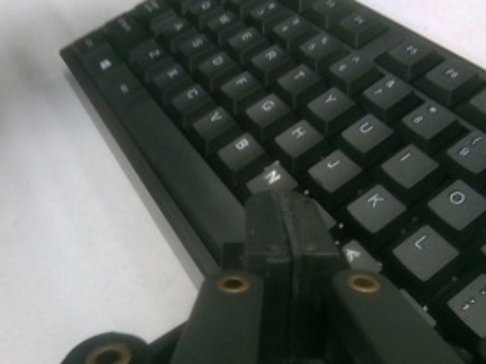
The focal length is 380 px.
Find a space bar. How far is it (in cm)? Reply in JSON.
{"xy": [210, 208], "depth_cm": 13.1}
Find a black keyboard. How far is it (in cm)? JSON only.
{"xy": [263, 88], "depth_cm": 15.5}
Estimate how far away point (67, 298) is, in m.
0.142
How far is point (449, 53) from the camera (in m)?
0.149
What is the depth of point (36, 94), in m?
0.212
